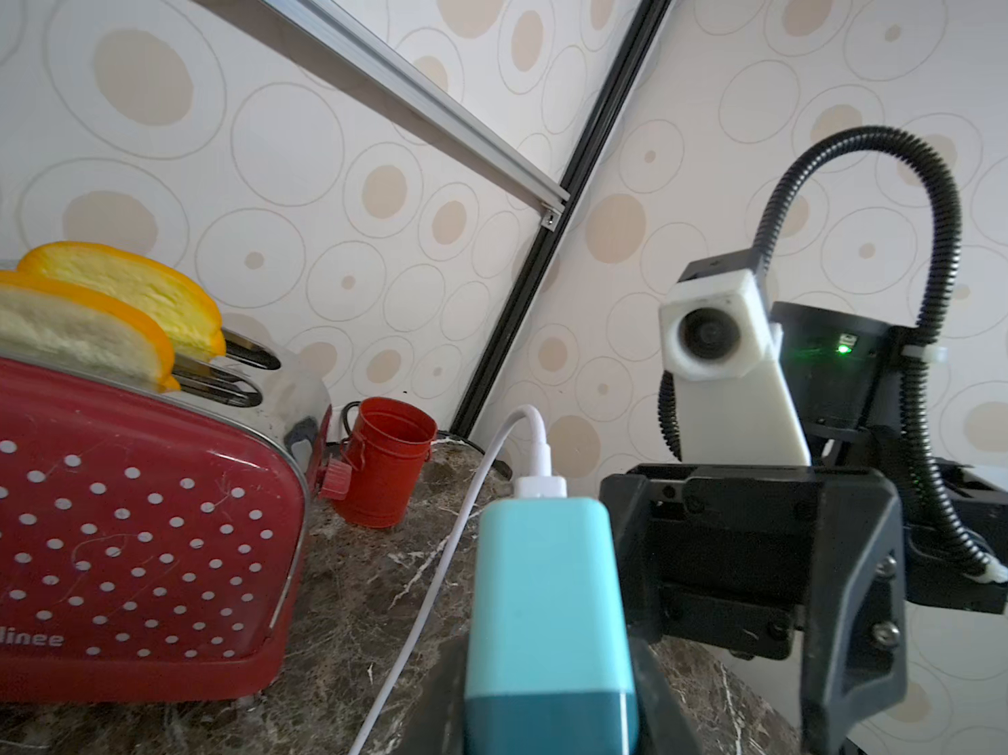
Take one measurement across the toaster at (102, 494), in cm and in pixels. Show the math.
Real size ≈ 18.7 cm
Endpoints: (102, 383), (102, 701)
Size in the image = 701 - 383 = 318 px
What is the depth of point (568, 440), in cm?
81.3
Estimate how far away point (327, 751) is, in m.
0.33
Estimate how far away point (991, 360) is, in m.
0.54
